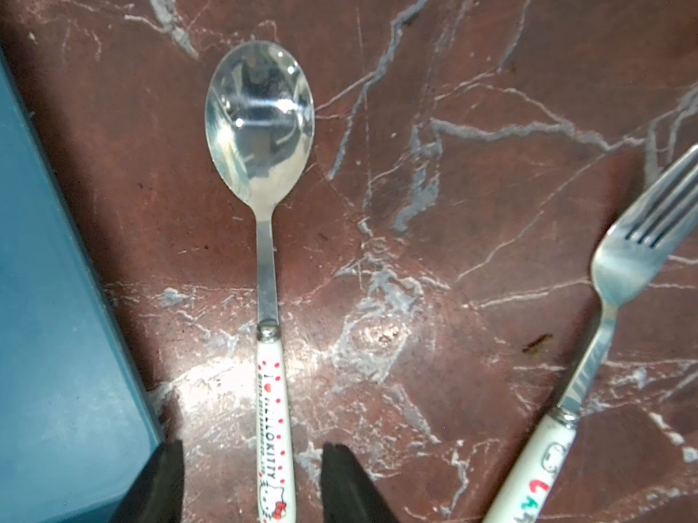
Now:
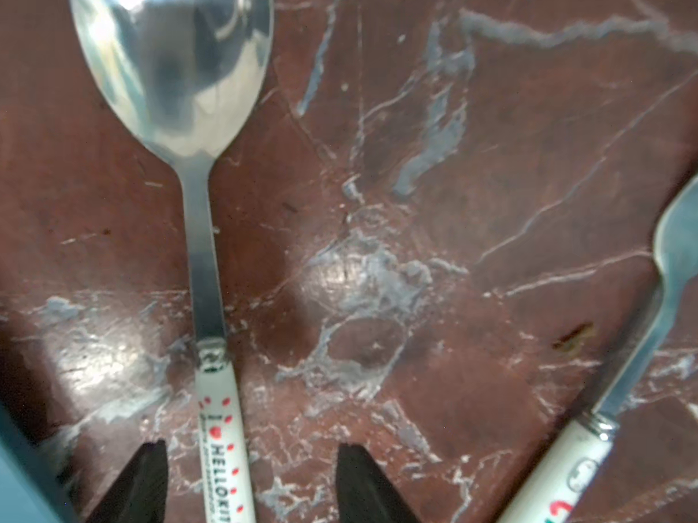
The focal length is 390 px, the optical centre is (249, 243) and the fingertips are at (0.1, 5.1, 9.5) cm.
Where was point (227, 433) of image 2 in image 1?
[275, 390]
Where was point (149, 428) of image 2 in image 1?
[221, 388]
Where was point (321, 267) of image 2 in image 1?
[343, 278]
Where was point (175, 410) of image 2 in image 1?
[239, 376]
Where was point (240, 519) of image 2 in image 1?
[282, 462]
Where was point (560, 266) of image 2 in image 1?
[519, 288]
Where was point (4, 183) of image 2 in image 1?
[150, 214]
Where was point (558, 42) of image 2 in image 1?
[498, 137]
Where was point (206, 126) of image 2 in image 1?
[273, 185]
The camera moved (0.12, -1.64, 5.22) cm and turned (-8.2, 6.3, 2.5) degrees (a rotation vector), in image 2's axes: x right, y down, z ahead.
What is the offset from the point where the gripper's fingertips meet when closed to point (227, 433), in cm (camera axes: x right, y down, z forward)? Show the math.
Same point in image 1: (275, 390)
Lens distortion: small
Corrected for the turn = (275, 390) rotated by (8.2, -6.3, -2.5) degrees = (237, 329)
Disparity in y = 329 - 433 = -104 px
Pixels from centre = 329 - 243 = 86 px
Depth = (focal length × move down - pixels from centre × move ahead) / disparity = (390 × (-1.64) - 86 × 5.22) / (-104) = (-639.6 - 448.92) / (-104) = -1088.52 / (-104) = 10.5 cm
Right of the camera ≈ -0.6 cm
Down from the camera ≈ 4.8 cm
Offset = (right, down, depth) - fingertips = (-0.6, 4.8, 10.5) - (0.1, 5.1, 9.5) = (-0.7, -0.3, 1.0) cm
If I closed now, would that point be between the fingertips? maybe
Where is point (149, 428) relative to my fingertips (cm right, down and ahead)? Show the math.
Same point in image 1: (221, 388)
Lens distortion: small
Corrected for the turn = (221, 388) rotated by (8.2, -6.3, -2.5) degrees = (184, 331)
Disparity in y = 331 - 428 = -97 px
Pixels from centre = 331 - 243 = 88 px
Depth = (focal length × move down - pixels from centre × move ahead) / disparity = (390 × (-1.64) - 88 × 5.22) / (-97) = (-639.6 - 459.36) / (-97) = -1098.96 / (-97) = 11.3 cm
Right of the camera ≈ -2.9 cm
Down from the camera ≈ 5.0 cm
Offset = (right, down, depth) - fingertips = (-2.9, 5.0, 11.3) - (0.1, 5.1, 9.5) = (-3.0, -0.1, 1.8) cm
If I closed now, would that point be between the fingertips? no
